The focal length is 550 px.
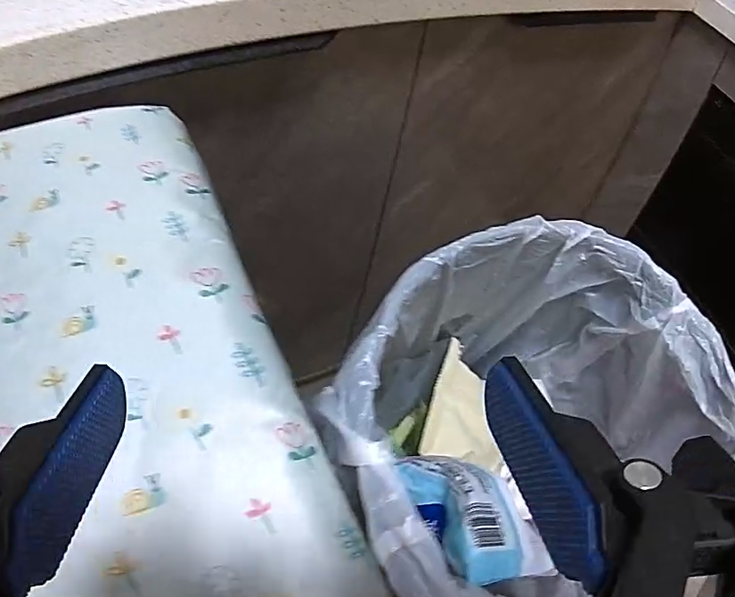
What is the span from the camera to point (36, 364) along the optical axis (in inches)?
9.16

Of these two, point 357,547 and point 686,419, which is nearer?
point 357,547

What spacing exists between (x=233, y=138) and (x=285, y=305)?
30.8 centimetres

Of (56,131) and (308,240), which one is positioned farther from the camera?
(308,240)

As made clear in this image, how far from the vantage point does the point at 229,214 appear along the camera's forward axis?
543mm

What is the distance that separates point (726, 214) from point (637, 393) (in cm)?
58.5

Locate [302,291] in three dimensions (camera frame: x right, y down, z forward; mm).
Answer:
(-86, -9, 727)

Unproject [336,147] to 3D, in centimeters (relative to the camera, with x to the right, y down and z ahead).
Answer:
(-3.1, -15.3, 54.2)

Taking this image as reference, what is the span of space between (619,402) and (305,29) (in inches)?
14.88

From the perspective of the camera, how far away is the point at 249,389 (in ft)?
0.81

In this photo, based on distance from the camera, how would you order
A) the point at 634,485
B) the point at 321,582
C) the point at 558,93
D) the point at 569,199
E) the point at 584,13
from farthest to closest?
the point at 569,199
the point at 558,93
the point at 584,13
the point at 321,582
the point at 634,485

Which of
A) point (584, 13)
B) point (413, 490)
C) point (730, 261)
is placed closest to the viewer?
point (413, 490)

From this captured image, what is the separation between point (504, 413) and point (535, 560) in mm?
210

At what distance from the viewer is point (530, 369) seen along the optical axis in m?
0.44

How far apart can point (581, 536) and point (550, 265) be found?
290 millimetres

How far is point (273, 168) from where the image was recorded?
1.711ft

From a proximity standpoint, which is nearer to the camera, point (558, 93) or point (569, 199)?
point (558, 93)

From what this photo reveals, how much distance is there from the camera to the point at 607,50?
0.64 m

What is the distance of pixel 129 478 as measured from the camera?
213 mm

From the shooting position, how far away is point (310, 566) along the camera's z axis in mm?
207

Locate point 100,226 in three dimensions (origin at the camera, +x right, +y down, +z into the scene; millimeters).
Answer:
(-154, -38, 288)

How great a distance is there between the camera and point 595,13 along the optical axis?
0.55 m

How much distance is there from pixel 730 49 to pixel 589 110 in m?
0.25
